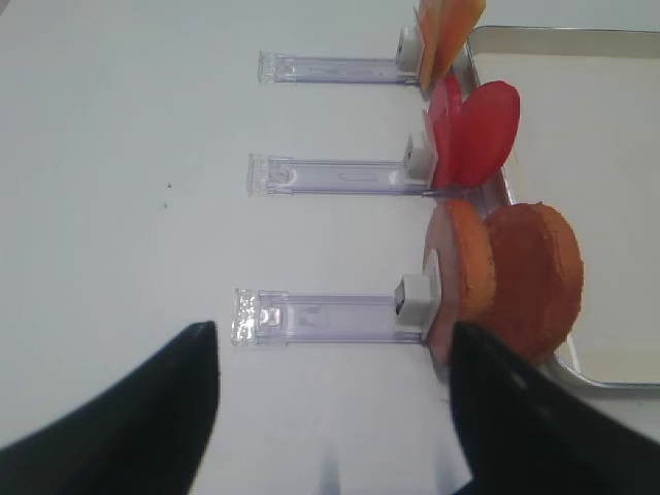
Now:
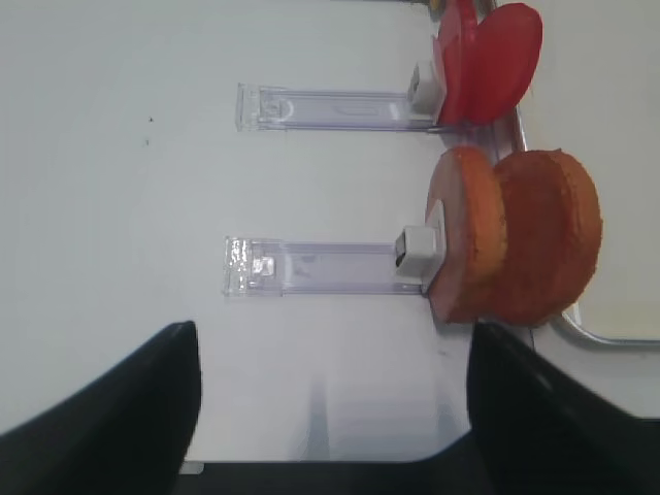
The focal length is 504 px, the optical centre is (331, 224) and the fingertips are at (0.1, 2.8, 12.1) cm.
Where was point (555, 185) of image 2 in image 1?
[538, 232]
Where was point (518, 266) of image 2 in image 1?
[510, 310]
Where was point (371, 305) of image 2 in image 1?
[373, 354]
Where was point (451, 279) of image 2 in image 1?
[447, 323]
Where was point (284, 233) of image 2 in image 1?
[289, 286]
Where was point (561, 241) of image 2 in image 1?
[546, 282]
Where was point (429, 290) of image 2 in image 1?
[428, 337]
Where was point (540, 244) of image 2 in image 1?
[528, 287]
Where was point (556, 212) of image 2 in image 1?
[540, 256]
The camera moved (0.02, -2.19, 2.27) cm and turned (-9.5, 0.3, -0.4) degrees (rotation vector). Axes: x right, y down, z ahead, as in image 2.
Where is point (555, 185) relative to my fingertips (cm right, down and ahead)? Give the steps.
Same point in image 1: (538, 232)
Lens distortion: small
With the camera's turn undone = (538, 232) rotated by (9.5, -0.3, 0.4) degrees = (537, 149)
Disparity in y = 149 - 185 = -36 px
Pixels from centre = 149 - 224 = -75 px
Depth = (focal length * move down - pixels from centre * move ahead) / disparity = (504 * (-2.19) - (-75) * 2.27) / (-36) = (-1103.76 - (-170.25)) / (-36) = -933.51 / (-36) = 25.9 cm
Right of the camera = (x - centre x) * depth / focal length = (555 - 331) * 25.9 / 504 = 11.5 cm
Down from the camera = (y - centre y) * depth / focal length = (185 - 224) * 25.9 / 504 = -2.0 cm
Offset = (right, down, depth) - fingertips = (11.5, -2.0, 25.9) - (0.1, 2.8, 12.1) = (11.4, -4.8, 13.8) cm
Would the fingertips close on that exact spot? no
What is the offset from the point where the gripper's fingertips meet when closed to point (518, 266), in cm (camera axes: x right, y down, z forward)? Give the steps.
Same point in image 1: (510, 310)
Lens distortion: small
With the camera's turn undone = (510, 310) rotated by (9.5, -0.3, 0.4) degrees = (504, 227)
Disparity in y = 227 - 266 = -39 px
Pixels from centre = 227 - 224 = 3 px
Depth = (focal length * move down - pixels from centre * move ahead) / disparity = (504 * (-2.19) - 3 * 2.27) / (-39) = (-1103.76 - 6.81) / (-39) = -1110.57 / (-39) = 28.5 cm
Right of the camera = (x - centre x) * depth / focal length = (518 - 331) * 28.5 / 504 = 10.6 cm
Down from the camera = (y - centre y) * depth / focal length = (266 - 224) * 28.5 / 504 = 2.4 cm
Offset = (right, down, depth) - fingertips = (10.6, 2.4, 28.5) - (0.1, 2.8, 12.1) = (10.5, -0.4, 16.4) cm
Would the fingertips close on that exact spot? no
